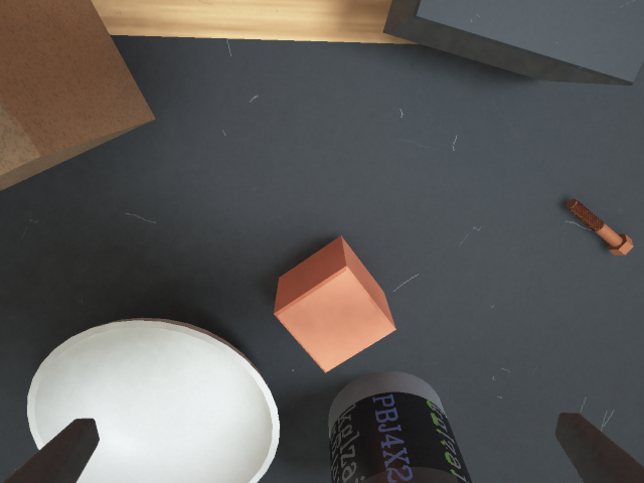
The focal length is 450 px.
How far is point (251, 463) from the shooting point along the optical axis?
0.679 feet

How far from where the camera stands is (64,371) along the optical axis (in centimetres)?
19.1

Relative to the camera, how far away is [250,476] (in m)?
0.20

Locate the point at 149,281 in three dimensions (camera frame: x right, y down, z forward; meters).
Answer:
(-0.075, 0.017, 0.194)

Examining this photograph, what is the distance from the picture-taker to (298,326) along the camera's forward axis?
166 mm

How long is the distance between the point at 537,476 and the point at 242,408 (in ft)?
0.54

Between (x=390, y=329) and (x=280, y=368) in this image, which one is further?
(x=280, y=368)

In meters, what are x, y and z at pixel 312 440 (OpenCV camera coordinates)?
(-0.005, 0.101, 0.229)

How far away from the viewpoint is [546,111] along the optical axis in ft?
0.57

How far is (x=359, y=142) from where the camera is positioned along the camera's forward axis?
0.574ft

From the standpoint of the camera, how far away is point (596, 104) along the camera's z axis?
17.2 centimetres

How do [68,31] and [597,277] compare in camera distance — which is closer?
[68,31]

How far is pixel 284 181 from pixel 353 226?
0.113ft

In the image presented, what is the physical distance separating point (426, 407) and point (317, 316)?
72 mm

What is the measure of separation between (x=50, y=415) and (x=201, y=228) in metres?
0.10

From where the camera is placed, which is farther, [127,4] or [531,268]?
[531,268]

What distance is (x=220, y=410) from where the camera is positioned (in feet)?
0.71
